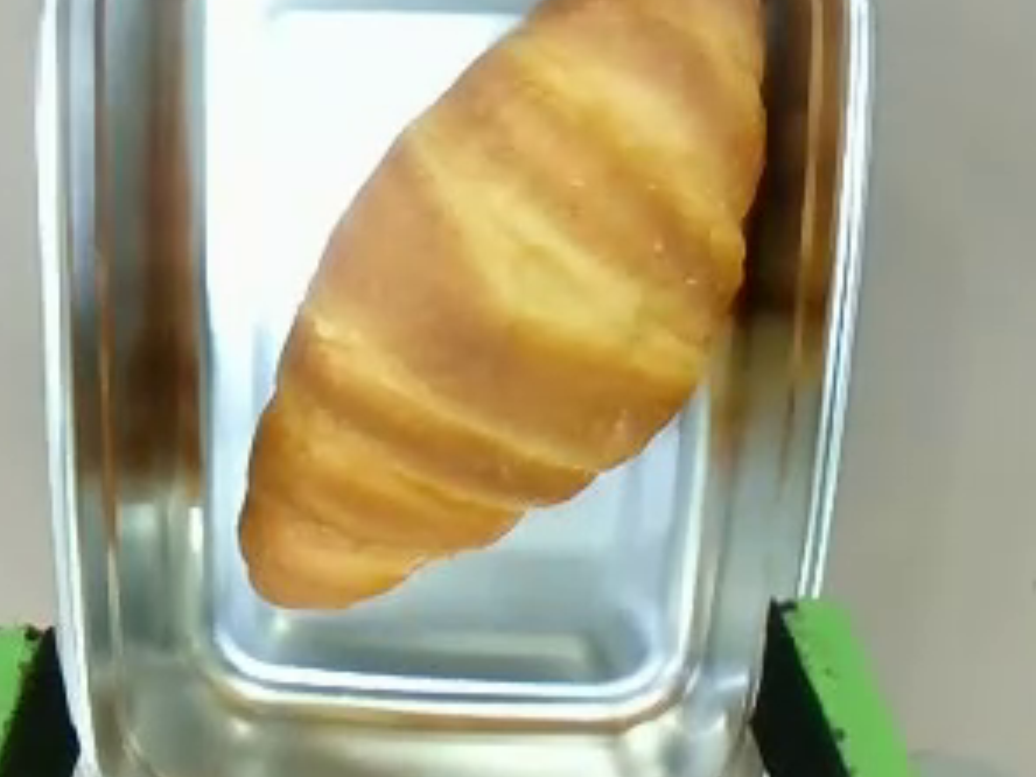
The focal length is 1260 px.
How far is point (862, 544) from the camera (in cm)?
25.1
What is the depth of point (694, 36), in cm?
19.5
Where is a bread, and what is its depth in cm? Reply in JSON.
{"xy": [519, 313], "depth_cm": 19.9}
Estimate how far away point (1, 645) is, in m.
0.129
